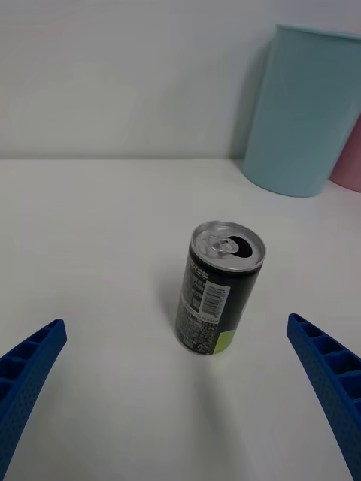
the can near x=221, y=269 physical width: 4.8 cm
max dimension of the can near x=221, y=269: 11.0 cm
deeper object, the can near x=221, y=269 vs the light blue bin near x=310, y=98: the light blue bin
